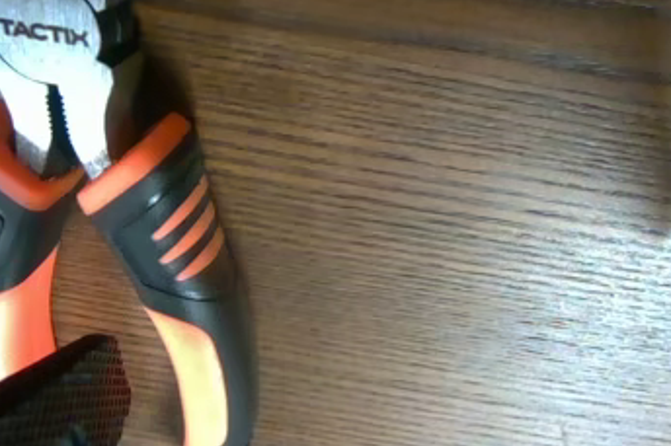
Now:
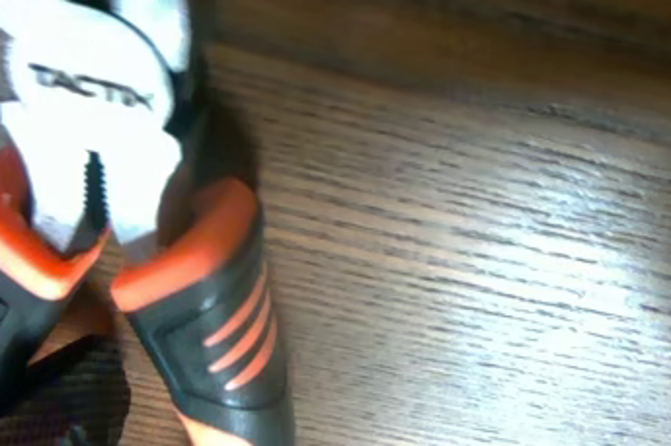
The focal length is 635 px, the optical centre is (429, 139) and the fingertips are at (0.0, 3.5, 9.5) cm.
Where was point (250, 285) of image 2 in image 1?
[190, 188]
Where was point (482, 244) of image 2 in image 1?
[381, 161]
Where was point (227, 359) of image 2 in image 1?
[174, 252]
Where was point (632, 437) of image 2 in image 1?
[547, 341]
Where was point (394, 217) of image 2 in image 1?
[304, 142]
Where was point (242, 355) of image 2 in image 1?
[188, 249]
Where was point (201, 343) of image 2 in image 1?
[150, 237]
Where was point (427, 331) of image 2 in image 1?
[348, 246]
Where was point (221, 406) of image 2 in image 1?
[176, 297]
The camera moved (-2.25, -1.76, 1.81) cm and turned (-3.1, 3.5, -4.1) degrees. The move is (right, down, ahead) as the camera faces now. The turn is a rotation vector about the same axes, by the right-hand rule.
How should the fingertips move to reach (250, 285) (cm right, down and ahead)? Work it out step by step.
In image 1: (190, 188)
Lens distortion: small
With the camera's turn undone = (190, 188) rotated by (3.1, -3.5, 4.1) degrees = (143, 135)
Disparity in y = 135 - 285 = -150 px
Pixels from centre = 135 - 139 = -4 px
Depth = (focal length * move down - pixels from centre * move ahead) / disparity = (635 * (-1.76) - (-4) * 1.81) / (-150) = (-1117.6 - (-7.24)) / (-150) = -1110.36 / (-150) = 7.4 cm
Right of the camera = (x - centre x) * depth / focal length = (250 - 429) * 7.4 / 635 = -2.1 cm
Down from the camera = (y - centre y) * depth / focal length = (285 - 139) * 7.4 / 635 = 1.7 cm
From the fingertips = (right, down, depth) - fingertips = (-2.1, 1.7, 7.4) - (0.0, 3.5, 9.5) = (-2.1, -1.8, -2.1) cm
Is that point where the fingertips would close? no
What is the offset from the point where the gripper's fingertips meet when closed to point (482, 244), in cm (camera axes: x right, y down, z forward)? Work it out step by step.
In image 1: (381, 161)
Lens distortion: small
With the camera's turn undone = (381, 161) rotated by (3.1, -3.5, 4.1) degrees = (342, 122)
Disparity in x = 342 - 482 = -140 px
Pixels from centre = 342 - 429 = -87 px
Depth = (focal length * move right - pixels from centre * move ahead) / disparity = (635 * (-2.25) - (-87) * 1.81) / (-140) = (-1428.75 - (-157.47)) / (-140) = -1271.28 / (-140) = 9.1 cm
Right of the camera = (x - centre x) * depth / focal length = (482 - 429) * 9.1 / 635 = 0.8 cm
Down from the camera = (y - centre y) * depth / focal length = (244 - 139) * 9.1 / 635 = 1.5 cm
From the fingertips = (right, down, depth) - fingertips = (0.8, 1.5, 9.1) - (0.0, 3.5, 9.5) = (0.8, -2.0, -0.4) cm
Is that point where the fingertips would close? no
